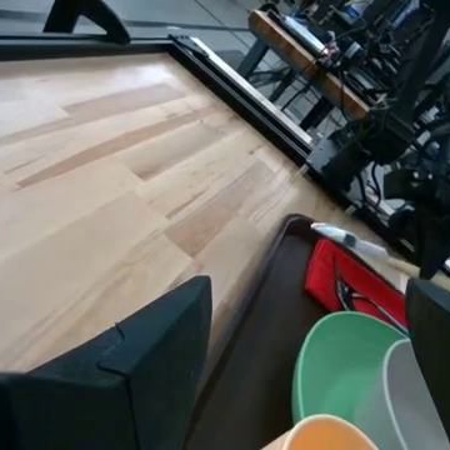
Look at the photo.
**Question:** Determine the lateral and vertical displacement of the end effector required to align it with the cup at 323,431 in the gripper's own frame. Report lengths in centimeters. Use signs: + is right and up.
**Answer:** +1.4, -12.1

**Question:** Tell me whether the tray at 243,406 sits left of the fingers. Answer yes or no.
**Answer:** Yes

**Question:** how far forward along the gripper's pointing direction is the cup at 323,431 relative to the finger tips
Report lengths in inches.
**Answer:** 2.7

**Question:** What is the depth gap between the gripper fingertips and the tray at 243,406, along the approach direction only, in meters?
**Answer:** 0.142

